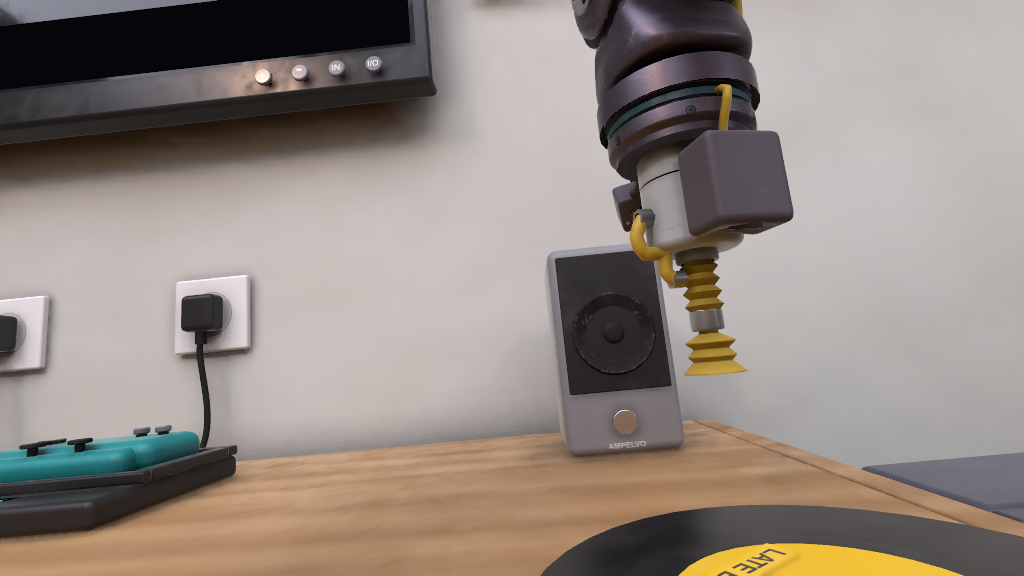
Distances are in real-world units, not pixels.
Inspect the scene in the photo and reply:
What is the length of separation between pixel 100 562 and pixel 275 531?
0.075 metres

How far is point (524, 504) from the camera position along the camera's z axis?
0.246m

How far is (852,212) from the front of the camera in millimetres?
517

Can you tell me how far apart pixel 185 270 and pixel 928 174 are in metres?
0.858

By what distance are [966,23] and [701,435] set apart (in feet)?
1.969

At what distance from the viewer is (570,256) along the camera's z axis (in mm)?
363

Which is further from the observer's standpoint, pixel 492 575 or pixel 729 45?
pixel 729 45

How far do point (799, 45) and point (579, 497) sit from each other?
1.934ft

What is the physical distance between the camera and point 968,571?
0.445 feet

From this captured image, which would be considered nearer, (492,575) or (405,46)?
(492,575)

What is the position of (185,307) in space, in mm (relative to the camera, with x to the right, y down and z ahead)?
(-353, 21, 499)

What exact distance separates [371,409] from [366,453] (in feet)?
0.197

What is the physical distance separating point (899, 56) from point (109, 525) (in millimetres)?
858

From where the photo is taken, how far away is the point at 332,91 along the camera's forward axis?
0.499 m

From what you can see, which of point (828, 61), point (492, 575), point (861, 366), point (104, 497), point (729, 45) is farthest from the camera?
point (828, 61)

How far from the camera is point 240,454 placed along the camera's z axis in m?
0.505

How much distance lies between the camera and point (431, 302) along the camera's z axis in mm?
522

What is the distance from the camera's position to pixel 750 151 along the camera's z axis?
16.9cm

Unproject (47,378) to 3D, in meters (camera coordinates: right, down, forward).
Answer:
(-0.531, 0.103, 0.527)

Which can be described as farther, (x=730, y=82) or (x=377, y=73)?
(x=377, y=73)

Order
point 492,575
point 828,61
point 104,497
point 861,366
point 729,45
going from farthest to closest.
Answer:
point 828,61
point 861,366
point 104,497
point 729,45
point 492,575

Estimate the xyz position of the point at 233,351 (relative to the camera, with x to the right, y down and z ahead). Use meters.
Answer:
(-0.315, 0.072, 0.523)

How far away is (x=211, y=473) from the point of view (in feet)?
1.227
